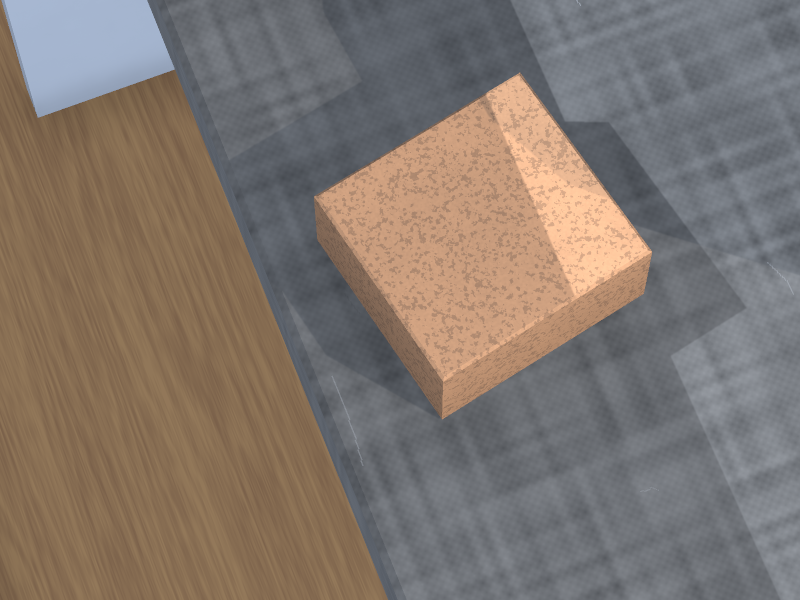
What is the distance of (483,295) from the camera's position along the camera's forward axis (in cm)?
75.5

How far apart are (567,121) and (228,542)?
2.919 feet

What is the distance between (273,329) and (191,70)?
90.1cm

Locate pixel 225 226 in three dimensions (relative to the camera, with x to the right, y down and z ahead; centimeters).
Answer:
(-10.2, -4.3, 173.4)

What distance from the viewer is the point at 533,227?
0.762 meters

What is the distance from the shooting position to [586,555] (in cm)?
76.4

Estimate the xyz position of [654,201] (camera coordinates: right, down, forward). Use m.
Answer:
(0.068, -0.026, 0.798)

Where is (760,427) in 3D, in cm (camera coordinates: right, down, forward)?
(9.4, 3.3, 77.6)

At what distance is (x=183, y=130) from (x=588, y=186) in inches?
39.67

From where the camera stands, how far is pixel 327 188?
30.18 inches

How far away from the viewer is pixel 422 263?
2.488ft

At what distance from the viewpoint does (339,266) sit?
2.581ft

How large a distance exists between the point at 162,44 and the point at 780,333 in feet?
3.251

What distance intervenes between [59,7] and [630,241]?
0.930 metres

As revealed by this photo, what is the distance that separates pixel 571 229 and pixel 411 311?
47 mm

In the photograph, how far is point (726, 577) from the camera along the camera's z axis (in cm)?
76.1

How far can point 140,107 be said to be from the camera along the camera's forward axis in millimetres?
1761

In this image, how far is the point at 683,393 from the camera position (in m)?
0.779
